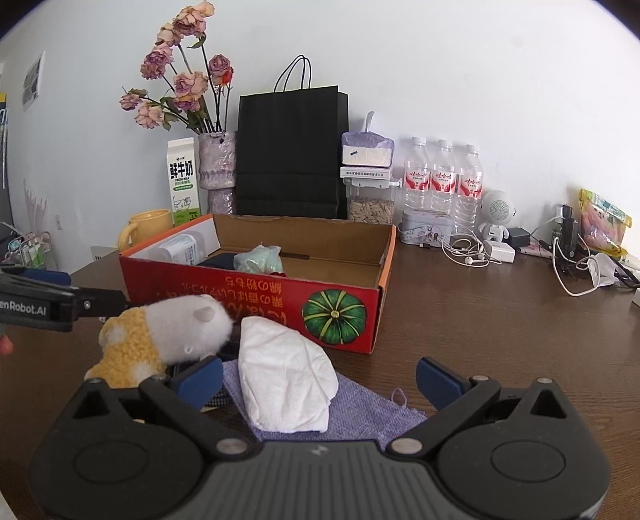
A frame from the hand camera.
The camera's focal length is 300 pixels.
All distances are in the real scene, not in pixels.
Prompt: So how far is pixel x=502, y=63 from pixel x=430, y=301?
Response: 628 millimetres

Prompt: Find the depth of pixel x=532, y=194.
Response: 570 millimetres

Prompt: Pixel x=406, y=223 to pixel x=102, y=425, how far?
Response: 593 millimetres

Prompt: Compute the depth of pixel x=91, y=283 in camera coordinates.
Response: 415 millimetres

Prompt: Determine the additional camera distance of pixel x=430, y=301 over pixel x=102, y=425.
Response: 323 millimetres

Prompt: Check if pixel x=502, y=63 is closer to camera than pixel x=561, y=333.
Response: no

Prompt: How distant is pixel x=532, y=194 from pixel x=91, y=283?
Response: 968 millimetres

